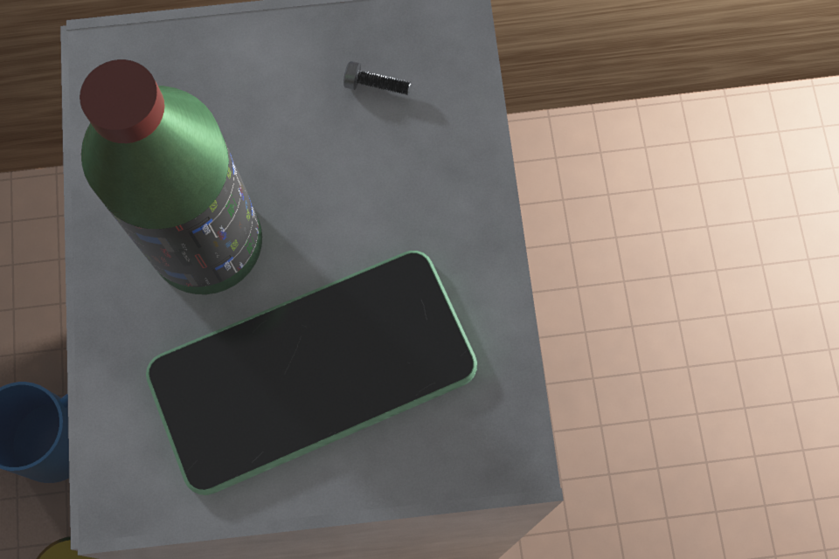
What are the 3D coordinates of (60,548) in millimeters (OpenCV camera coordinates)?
(-351, 263, 1104)

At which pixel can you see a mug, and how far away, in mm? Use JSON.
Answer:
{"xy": [34, 432], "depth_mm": 1168}

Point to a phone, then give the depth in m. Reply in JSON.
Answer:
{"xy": [309, 371], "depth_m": 0.576}

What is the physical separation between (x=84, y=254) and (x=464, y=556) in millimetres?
524

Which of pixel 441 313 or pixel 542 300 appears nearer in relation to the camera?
pixel 441 313

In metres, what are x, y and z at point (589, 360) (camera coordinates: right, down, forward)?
(0.179, 0.085, 1.188)

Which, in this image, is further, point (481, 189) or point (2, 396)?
point (2, 396)

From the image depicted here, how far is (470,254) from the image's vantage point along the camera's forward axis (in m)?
0.602

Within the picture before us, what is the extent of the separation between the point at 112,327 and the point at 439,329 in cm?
17.2

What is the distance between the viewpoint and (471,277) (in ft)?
1.963

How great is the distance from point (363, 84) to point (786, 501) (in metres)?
0.738

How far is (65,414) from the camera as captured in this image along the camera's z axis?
1.084 m

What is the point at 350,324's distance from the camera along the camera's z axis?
1.913ft

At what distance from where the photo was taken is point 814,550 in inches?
44.48

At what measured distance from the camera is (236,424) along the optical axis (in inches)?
22.39

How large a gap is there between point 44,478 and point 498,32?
0.734 m

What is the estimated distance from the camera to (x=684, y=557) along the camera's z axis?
3.705 feet

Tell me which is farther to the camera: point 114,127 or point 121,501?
point 121,501

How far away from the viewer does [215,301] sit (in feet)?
1.955
